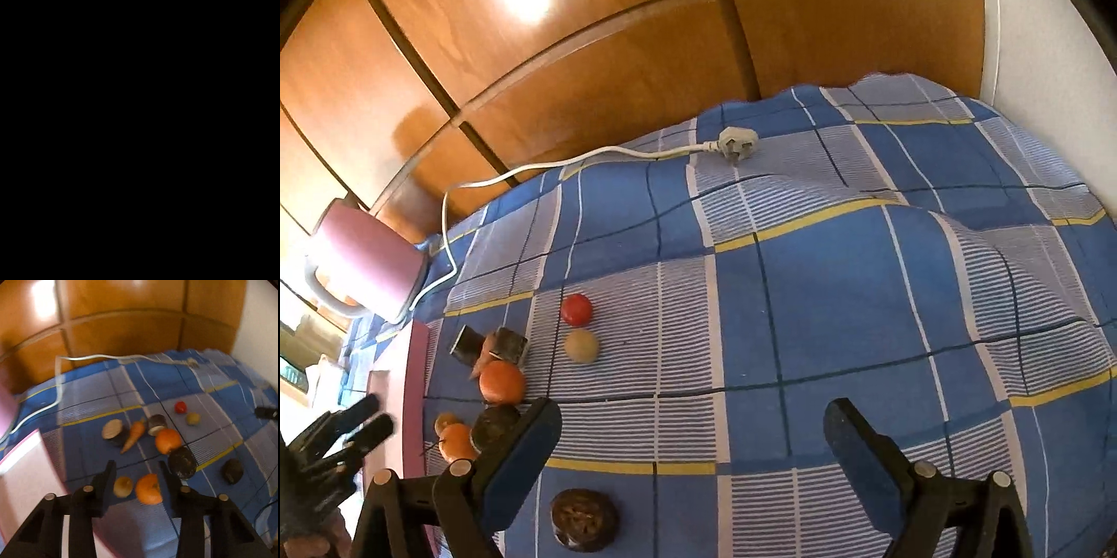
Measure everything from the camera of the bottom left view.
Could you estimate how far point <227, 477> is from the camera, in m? 0.157 m
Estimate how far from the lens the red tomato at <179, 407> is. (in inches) 9.6 in
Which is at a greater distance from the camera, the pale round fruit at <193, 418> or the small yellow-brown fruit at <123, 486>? the pale round fruit
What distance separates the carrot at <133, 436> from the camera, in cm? 20.7 cm
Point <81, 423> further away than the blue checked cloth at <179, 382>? no
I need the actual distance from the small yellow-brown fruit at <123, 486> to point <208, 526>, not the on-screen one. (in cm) 14.1 cm
